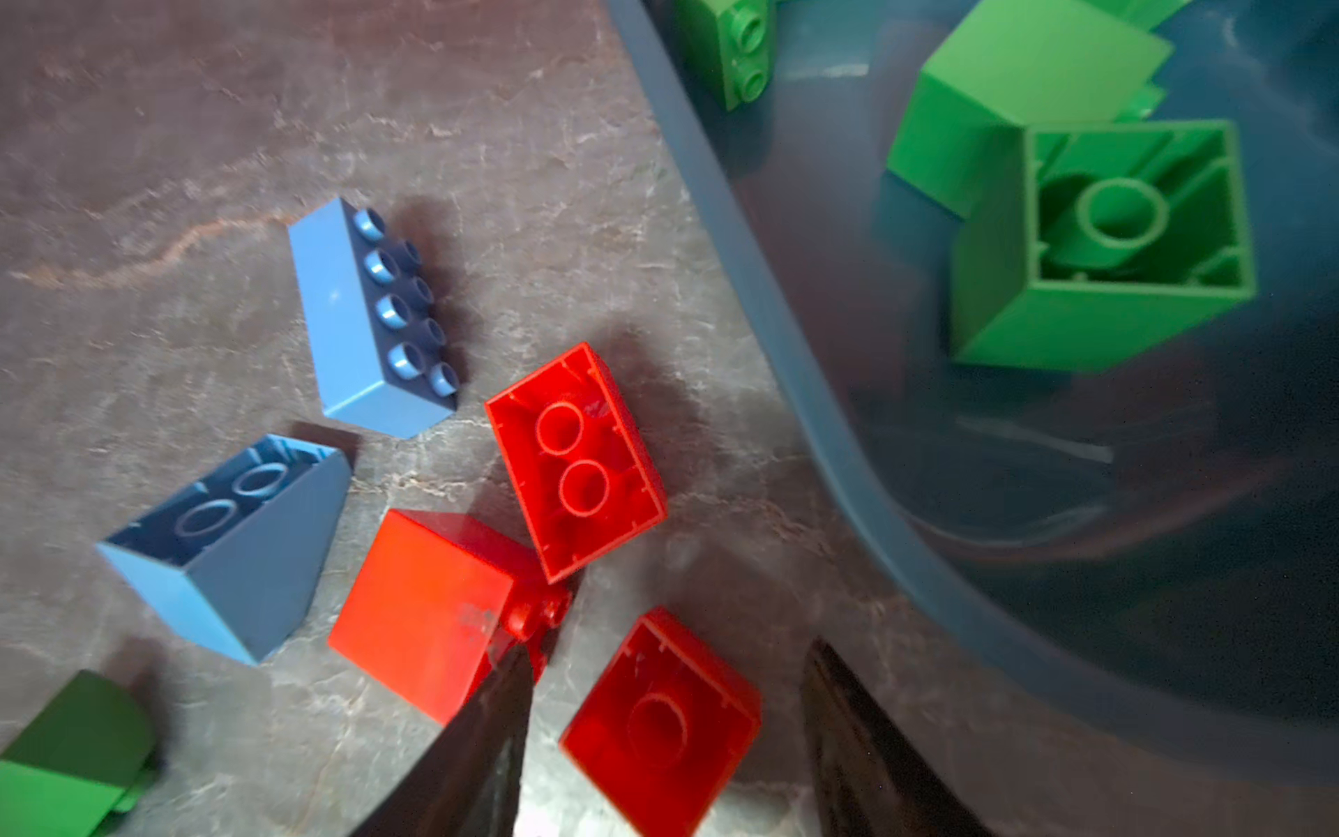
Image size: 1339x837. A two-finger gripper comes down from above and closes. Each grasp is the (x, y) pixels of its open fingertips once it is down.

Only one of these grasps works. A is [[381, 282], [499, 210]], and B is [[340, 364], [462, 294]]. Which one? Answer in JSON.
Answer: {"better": "B", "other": "finger_hits_object"}

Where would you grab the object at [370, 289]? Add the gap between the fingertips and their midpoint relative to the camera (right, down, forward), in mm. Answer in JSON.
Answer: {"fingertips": [[375, 471], [423, 213]], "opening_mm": 85, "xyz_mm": [-86, -22, 156]}

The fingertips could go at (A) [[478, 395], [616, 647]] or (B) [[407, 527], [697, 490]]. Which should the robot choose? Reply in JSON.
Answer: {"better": "B", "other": "blocked"}

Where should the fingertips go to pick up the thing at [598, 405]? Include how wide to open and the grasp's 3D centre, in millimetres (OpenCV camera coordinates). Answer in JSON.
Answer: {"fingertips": [[436, 485], [564, 668]], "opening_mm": 62, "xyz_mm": [-46, 42, 130]}

